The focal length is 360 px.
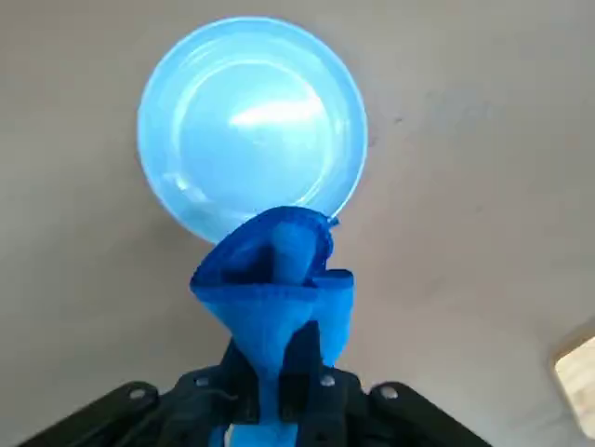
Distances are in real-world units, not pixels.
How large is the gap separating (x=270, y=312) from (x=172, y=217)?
245 millimetres

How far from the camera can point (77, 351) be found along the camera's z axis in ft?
1.18

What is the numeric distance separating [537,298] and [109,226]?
0.49 meters

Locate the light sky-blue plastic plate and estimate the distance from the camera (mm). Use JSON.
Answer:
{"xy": [251, 124], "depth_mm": 326}

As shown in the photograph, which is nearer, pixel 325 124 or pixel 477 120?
pixel 325 124

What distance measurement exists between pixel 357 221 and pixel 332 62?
153 millimetres

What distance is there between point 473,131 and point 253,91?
22.8 centimetres

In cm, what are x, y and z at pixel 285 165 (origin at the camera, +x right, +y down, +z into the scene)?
(-1.4, -5.8, 33.9)

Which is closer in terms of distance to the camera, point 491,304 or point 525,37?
point 525,37

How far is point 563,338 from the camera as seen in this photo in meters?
0.46

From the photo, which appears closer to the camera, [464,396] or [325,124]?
[325,124]

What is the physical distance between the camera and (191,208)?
12.95 inches

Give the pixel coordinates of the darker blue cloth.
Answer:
(280, 291)

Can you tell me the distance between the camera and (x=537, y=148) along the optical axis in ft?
1.27

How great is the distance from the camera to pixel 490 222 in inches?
15.72

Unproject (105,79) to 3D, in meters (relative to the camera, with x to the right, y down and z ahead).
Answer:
(-0.166, -0.126, 0.304)

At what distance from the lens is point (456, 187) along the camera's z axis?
1.254 feet

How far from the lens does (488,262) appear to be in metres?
0.41

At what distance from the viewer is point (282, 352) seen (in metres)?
0.12
